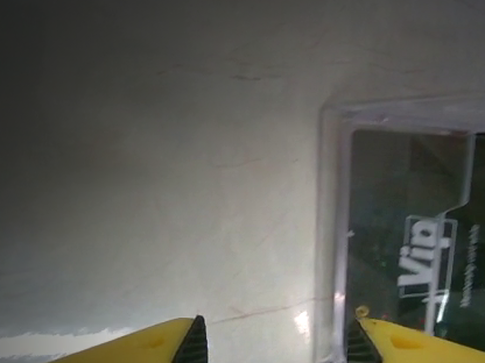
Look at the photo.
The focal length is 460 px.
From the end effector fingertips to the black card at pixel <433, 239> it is 7.7 cm.
